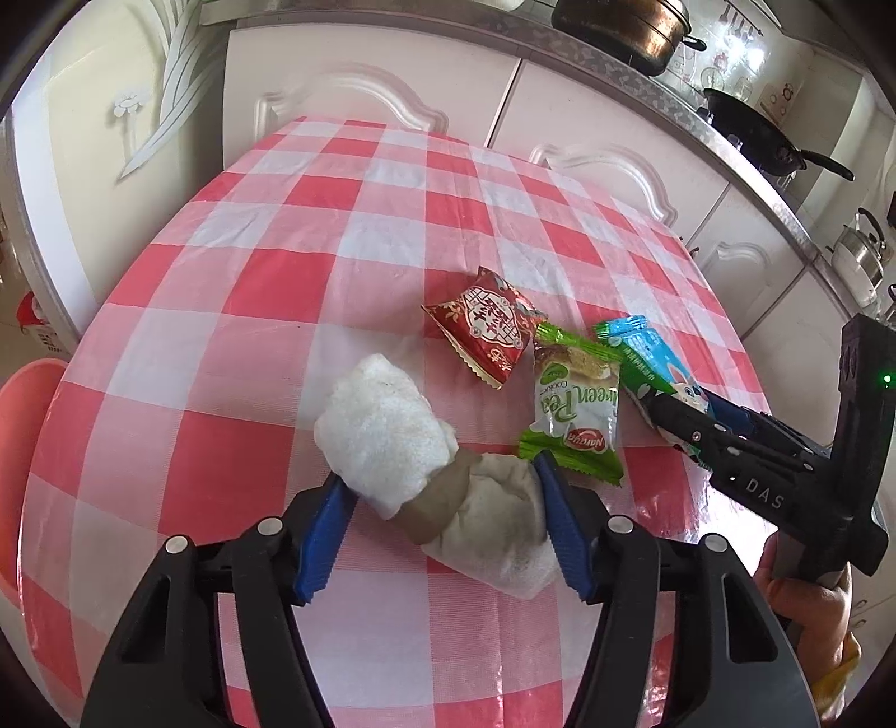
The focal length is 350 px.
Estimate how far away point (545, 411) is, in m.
0.147
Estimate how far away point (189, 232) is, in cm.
17.4
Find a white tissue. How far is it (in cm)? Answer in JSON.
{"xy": [381, 438], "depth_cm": 8.9}
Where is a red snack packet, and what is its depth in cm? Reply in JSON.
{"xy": [490, 325], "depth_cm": 16.9}
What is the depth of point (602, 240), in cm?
31.6
